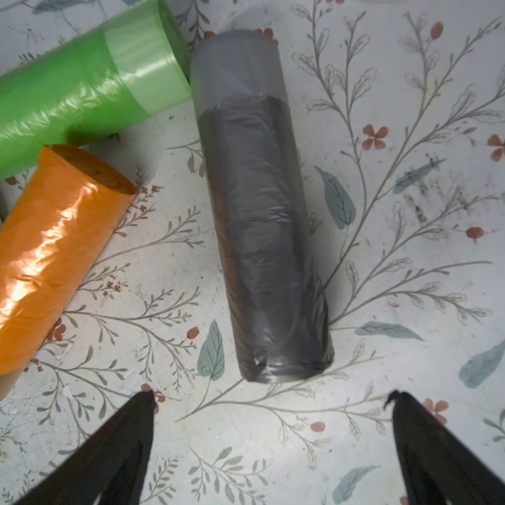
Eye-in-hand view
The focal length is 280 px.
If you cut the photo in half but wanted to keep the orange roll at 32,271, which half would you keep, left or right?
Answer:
left
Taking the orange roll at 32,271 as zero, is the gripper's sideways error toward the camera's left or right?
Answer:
right
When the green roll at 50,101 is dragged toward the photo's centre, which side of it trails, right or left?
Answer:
left
